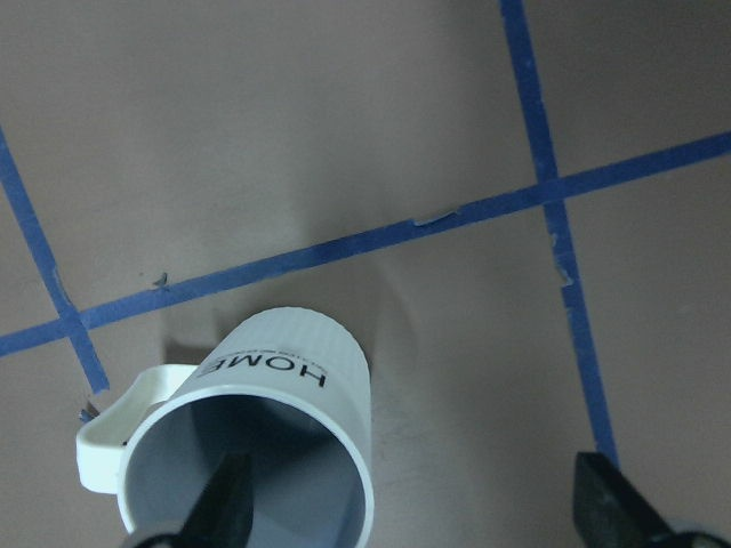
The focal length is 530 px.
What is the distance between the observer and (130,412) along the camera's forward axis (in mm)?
213

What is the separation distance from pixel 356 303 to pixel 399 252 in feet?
0.105

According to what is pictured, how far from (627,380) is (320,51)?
0.701 ft

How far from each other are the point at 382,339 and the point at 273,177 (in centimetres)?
9.3

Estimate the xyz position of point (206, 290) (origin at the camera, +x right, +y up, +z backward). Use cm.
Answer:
(-7.9, -0.7, -25.7)

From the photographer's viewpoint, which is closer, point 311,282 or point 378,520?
point 311,282

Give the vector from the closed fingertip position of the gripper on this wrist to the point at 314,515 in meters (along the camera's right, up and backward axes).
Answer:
(-0.035, -0.042, -0.060)

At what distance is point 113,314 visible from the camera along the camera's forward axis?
26.1 centimetres

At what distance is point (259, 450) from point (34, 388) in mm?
122

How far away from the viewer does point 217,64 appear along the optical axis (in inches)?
9.21

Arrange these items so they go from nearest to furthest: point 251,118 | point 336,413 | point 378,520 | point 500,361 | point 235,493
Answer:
point 235,493 → point 336,413 → point 251,118 → point 500,361 → point 378,520

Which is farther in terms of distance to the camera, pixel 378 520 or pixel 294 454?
pixel 378 520

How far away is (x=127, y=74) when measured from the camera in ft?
0.773

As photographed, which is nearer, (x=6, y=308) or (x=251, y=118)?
(x=251, y=118)

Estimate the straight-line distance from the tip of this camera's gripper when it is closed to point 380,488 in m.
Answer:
0.131

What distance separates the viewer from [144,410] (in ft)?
0.732

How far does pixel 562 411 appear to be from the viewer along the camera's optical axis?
0.874 ft

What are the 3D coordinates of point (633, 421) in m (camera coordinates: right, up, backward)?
(0.134, -0.074, -0.267)

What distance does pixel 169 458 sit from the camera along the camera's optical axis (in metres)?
0.205

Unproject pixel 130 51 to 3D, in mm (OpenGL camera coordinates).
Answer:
(-105, 99, -234)

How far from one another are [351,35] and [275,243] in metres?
0.098

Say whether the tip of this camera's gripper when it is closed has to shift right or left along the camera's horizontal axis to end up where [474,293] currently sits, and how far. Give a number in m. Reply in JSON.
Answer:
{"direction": "right", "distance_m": 0.038}

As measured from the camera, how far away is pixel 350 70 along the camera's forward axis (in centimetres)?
23.3

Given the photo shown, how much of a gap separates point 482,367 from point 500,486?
0.224 ft

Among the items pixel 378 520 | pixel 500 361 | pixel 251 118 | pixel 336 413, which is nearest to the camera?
pixel 336 413

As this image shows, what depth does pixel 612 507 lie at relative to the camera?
12.2 cm

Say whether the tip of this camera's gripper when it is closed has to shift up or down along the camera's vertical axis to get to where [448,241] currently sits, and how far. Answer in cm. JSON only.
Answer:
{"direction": "up", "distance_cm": 7.4}
